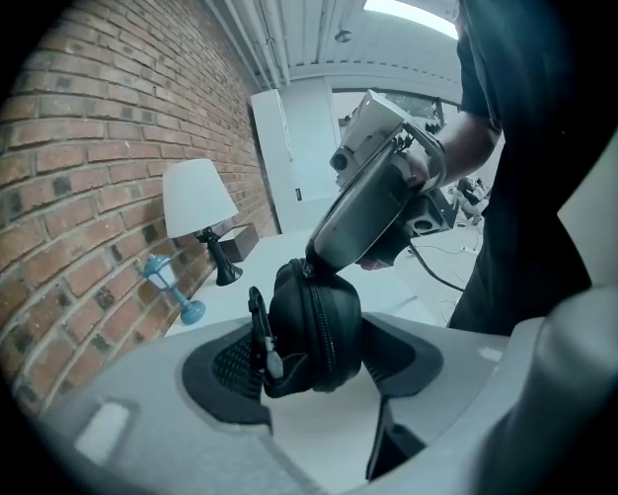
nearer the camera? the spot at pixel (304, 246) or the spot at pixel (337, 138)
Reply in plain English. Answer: Comparing how far the spot at pixel (304, 246) and the spot at pixel (337, 138) are from the camera, the nearer is the spot at pixel (304, 246).
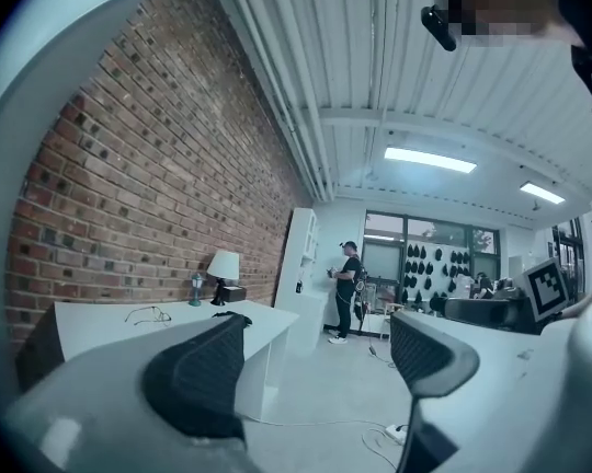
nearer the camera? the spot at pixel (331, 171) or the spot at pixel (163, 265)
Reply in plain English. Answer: Comparing how far the spot at pixel (331, 171) and the spot at pixel (163, 265) are from the camera, the nearer is the spot at pixel (163, 265).
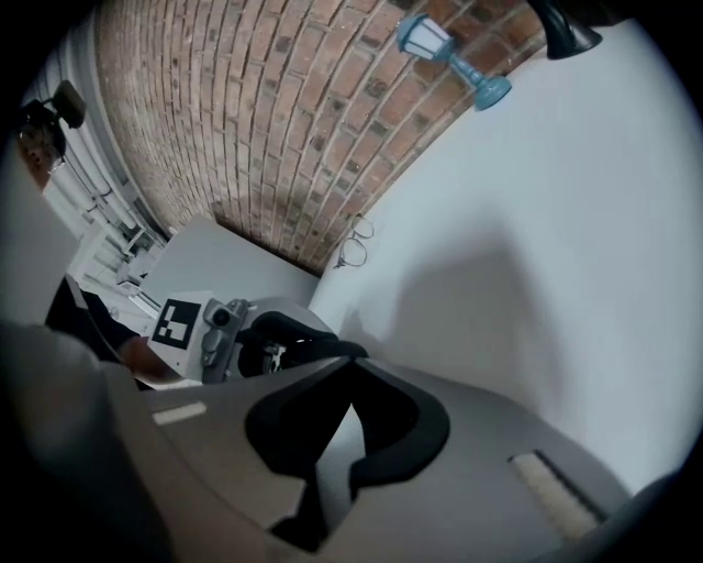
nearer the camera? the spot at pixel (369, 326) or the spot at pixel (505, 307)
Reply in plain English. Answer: Comparing how far the spot at pixel (369, 326) and the spot at pixel (505, 307) are from the camera, the nearer is the spot at pixel (505, 307).
